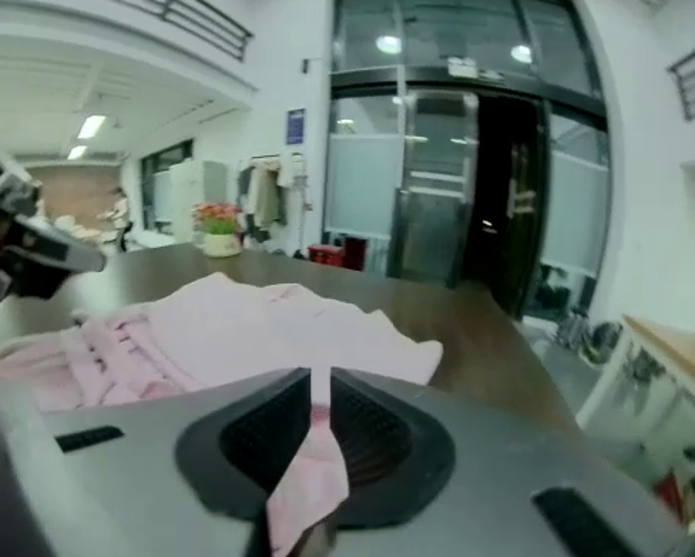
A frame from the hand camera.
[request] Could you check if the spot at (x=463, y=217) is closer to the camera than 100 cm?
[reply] Nope
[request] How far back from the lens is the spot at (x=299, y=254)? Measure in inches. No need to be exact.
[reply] I'd estimate 97 in.
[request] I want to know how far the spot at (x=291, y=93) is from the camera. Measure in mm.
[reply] 2087 mm, roughly.
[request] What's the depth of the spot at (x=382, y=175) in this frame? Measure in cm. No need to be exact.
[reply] It's about 242 cm away.
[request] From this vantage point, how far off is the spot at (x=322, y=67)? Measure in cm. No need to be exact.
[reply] I'd say 193 cm.
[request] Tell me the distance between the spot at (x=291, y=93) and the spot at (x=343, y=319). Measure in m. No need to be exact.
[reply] That's roughly 3.01 m.
